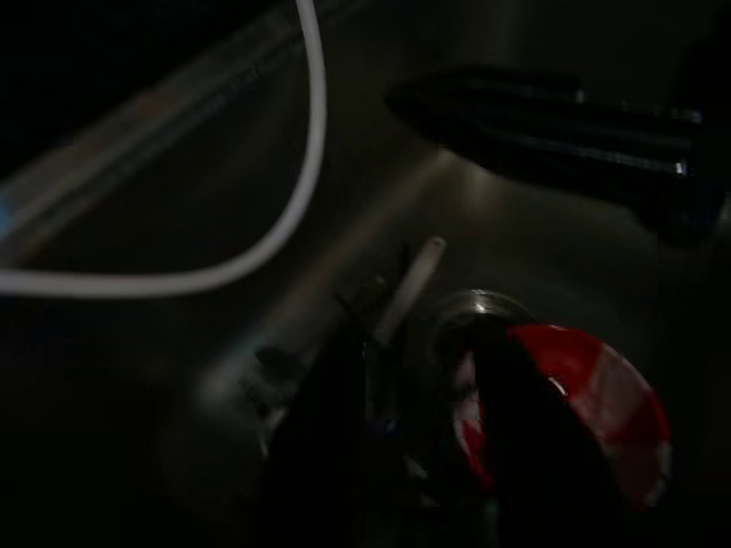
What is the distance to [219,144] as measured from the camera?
10.29 inches

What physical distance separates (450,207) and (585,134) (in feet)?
1.140

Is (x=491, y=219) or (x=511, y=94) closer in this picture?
(x=511, y=94)

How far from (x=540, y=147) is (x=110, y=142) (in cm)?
19.9

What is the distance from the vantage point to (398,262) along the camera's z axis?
425 millimetres

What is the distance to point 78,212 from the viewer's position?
0.717ft

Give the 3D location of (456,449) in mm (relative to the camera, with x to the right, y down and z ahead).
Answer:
(52, 107, 281)

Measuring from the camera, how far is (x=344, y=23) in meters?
0.293

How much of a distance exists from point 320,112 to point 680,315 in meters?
0.316

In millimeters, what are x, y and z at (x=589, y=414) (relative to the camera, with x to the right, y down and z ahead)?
(149, 98, 316)

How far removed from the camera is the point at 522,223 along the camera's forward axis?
17.67 inches

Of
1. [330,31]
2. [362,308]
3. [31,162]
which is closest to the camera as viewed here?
[31,162]

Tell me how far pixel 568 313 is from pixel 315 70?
280 millimetres

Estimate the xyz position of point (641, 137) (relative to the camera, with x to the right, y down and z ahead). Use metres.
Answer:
(0.061, -0.030, 0.106)

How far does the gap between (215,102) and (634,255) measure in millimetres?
359

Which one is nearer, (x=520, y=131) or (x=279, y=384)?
(x=520, y=131)

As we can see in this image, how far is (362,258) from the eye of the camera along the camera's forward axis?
42.1cm

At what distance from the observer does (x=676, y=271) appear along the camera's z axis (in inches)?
15.29

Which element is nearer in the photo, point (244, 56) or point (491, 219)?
point (244, 56)

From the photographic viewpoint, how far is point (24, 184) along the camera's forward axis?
20.7 centimetres

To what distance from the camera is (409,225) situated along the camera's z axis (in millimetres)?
441

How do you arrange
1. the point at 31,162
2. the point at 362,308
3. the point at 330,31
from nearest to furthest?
the point at 31,162, the point at 330,31, the point at 362,308

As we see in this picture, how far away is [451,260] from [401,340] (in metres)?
0.096
